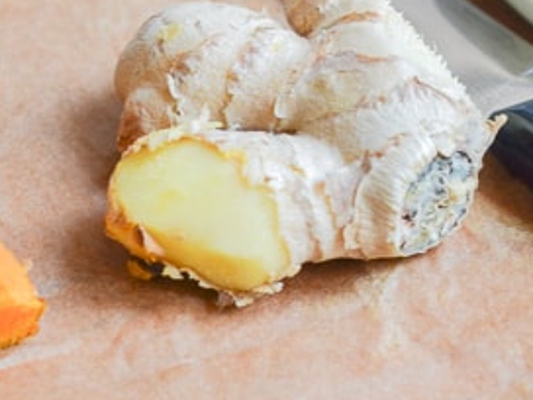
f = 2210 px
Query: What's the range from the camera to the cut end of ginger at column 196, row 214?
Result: 15.6 inches
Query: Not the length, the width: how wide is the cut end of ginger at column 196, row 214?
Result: 0.9 inches
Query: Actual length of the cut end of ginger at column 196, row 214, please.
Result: 1.4 inches
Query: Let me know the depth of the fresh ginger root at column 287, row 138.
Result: 15.9 inches
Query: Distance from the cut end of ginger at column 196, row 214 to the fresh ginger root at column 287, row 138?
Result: 0.9 inches
